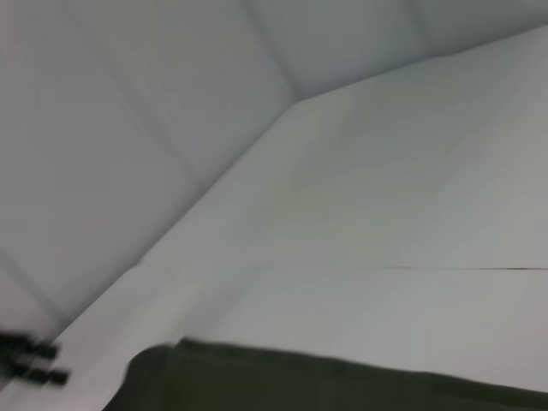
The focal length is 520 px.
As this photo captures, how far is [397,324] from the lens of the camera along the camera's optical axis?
463mm

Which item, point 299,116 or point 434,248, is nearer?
point 434,248

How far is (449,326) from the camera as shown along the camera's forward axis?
0.428 m

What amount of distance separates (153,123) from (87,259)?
0.938 feet

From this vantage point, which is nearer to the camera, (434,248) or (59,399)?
(434,248)

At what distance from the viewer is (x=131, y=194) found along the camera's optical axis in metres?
0.989

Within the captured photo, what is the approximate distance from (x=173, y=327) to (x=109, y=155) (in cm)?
41.4

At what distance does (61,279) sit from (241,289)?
0.407m

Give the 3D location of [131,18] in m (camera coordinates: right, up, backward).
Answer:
(-0.279, 0.357, -0.990)

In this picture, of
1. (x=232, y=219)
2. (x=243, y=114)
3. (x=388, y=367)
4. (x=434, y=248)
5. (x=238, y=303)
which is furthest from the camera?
(x=243, y=114)

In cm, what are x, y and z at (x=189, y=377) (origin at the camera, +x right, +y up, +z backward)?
(-9.5, -18.2, -55.8)

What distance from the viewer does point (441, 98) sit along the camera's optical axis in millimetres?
829

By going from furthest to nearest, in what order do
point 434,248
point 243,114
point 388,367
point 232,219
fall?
point 243,114 > point 232,219 > point 434,248 > point 388,367

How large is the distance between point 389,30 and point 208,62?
0.375 m

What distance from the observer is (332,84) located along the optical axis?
1.186 m

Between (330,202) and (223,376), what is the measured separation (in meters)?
0.300

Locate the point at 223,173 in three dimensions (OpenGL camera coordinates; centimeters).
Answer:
(-12.2, 7.4, -112.8)

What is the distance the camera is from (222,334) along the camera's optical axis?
602 millimetres

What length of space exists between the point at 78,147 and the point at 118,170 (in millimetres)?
83

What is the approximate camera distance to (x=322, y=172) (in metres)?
0.844

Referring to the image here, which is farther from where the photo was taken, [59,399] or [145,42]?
[145,42]

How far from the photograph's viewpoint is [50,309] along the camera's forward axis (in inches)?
35.28

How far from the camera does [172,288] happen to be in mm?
786
